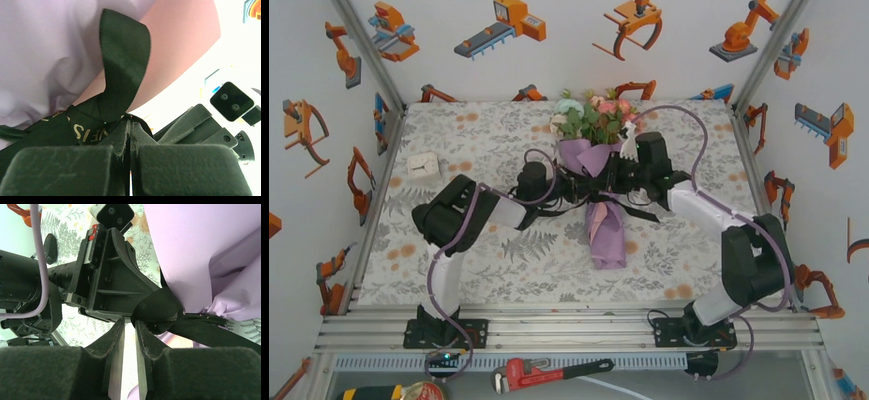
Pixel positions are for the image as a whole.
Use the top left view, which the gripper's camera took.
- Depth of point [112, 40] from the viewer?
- 9.4 cm
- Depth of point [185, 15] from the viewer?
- 11.4 cm
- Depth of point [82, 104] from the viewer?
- 12.9 cm
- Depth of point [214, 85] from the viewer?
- 67.1 cm
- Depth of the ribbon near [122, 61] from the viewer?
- 9.9 cm
